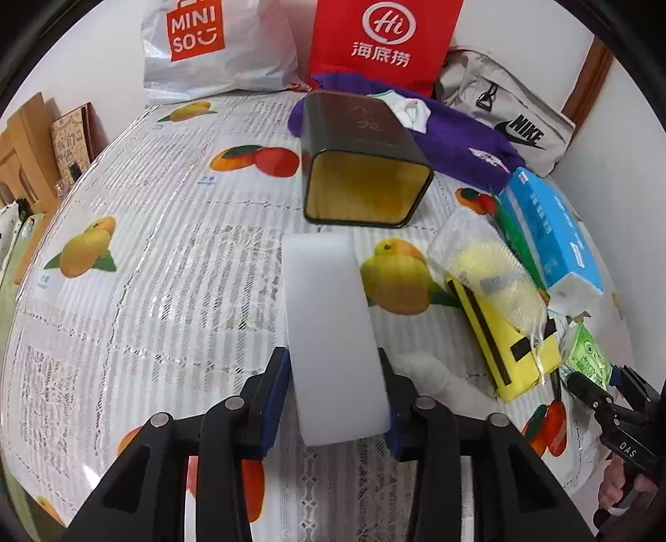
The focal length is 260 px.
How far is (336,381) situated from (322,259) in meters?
0.048

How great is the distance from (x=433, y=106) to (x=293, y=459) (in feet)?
1.640

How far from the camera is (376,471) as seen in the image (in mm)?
105

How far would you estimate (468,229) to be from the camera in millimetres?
161

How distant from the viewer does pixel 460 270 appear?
0.148 m

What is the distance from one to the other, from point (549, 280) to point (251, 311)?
0.786 ft

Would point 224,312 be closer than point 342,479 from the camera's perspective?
No

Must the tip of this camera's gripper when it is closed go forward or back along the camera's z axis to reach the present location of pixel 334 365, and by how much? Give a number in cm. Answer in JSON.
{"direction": "back", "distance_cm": 4.1}

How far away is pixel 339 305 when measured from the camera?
0.097 metres

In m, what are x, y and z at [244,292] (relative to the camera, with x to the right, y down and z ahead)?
(-0.049, 0.002, 0.142)

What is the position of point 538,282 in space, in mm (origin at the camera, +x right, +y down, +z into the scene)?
(164, -5, 151)

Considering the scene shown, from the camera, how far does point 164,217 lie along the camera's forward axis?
0.525 feet

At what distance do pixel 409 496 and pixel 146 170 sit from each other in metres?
0.331

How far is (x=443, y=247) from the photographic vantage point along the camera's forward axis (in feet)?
0.500

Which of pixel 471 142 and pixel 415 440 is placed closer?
pixel 415 440

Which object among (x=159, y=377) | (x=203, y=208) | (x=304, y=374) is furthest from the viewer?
(x=203, y=208)

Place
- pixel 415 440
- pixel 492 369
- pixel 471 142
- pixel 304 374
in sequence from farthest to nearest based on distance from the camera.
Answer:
pixel 471 142, pixel 492 369, pixel 304 374, pixel 415 440

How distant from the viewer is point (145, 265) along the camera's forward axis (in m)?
0.139

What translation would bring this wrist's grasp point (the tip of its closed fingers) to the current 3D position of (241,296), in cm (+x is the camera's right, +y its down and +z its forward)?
(-5.0, -3.1, 1.0)

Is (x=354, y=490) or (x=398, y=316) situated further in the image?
(x=398, y=316)

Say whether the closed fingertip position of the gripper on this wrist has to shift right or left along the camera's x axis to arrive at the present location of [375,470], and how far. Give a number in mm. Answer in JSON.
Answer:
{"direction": "right", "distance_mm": 24}

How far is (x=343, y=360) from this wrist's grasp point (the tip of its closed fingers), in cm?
4.1

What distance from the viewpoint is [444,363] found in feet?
0.461

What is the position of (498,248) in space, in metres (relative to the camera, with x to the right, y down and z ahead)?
(0.129, -0.031, 0.162)

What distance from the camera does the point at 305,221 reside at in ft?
0.584

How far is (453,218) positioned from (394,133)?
0.241ft

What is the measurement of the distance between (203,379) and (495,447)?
0.422 feet
